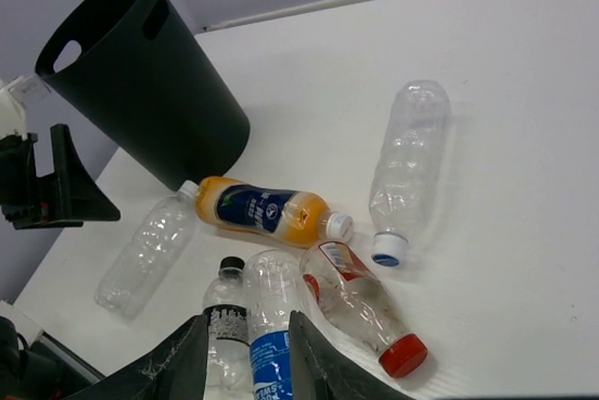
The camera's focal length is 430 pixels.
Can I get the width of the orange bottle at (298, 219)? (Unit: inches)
2 inches
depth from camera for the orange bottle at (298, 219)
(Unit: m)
0.46 meters
